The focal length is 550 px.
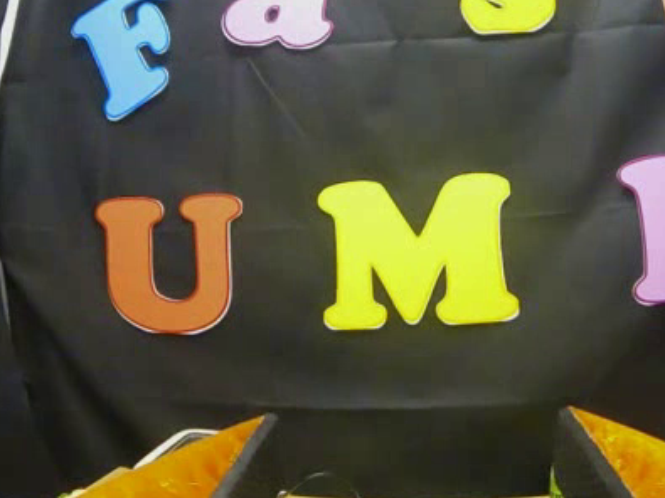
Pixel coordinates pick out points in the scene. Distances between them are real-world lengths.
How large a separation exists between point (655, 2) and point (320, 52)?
0.675m

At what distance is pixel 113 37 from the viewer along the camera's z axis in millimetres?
1064

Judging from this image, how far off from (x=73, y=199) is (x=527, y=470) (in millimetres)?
1080

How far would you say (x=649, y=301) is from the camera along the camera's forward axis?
2.664 ft

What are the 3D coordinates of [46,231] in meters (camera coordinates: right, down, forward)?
(-0.617, -0.024, 1.041)

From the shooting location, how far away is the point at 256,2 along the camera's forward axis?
3.277 feet

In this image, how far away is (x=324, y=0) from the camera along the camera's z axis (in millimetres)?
967

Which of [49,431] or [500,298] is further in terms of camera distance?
[49,431]

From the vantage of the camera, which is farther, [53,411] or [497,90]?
[53,411]

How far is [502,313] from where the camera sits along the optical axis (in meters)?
0.893

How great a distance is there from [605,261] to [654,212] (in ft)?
0.432

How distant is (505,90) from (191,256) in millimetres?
684

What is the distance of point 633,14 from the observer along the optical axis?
0.814m

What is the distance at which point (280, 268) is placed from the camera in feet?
3.199

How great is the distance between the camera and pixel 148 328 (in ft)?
3.316

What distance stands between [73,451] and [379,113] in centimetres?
104.4

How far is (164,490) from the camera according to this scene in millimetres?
112

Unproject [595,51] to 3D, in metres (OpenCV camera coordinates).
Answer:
(0.476, -0.410, 0.842)

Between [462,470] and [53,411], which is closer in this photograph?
[462,470]

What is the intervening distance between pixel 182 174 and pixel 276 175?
0.197 meters

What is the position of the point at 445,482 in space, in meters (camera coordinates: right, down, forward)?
(0.188, 0.498, 0.902)
